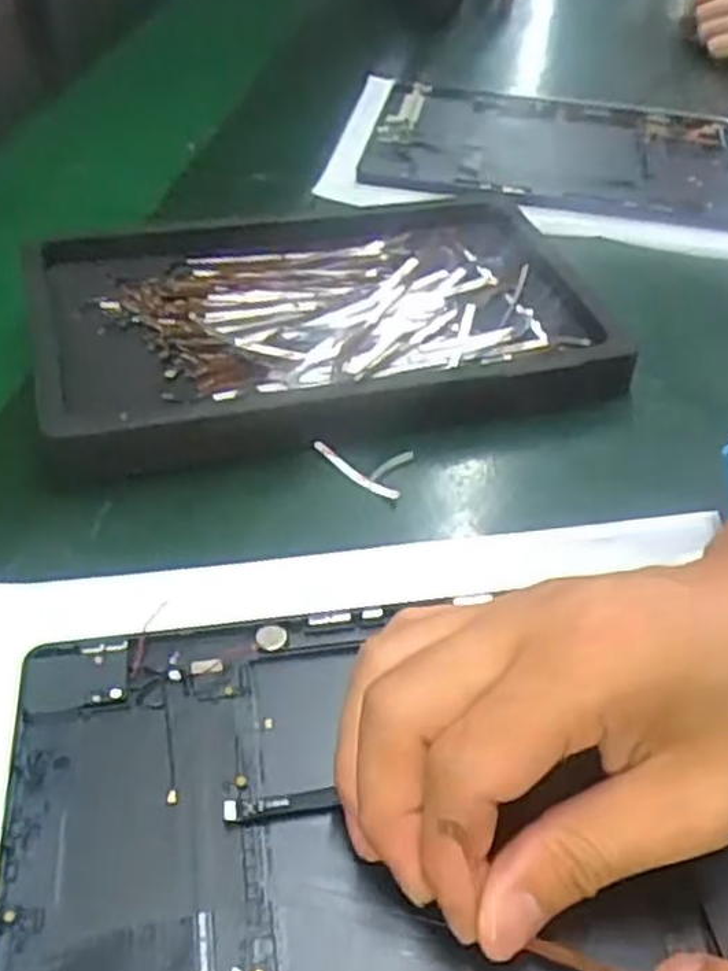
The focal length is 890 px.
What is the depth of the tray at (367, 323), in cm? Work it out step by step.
Endpoints: (35, 408), (627, 338)
True size: about 26.7 cm
Apparent size = sqrt((627 - 35)^2 + (408 - 338)^2) = 596 px
Depth = focal length * true size / apparent size = 890 * 26.7 / 596 = 39.9 cm
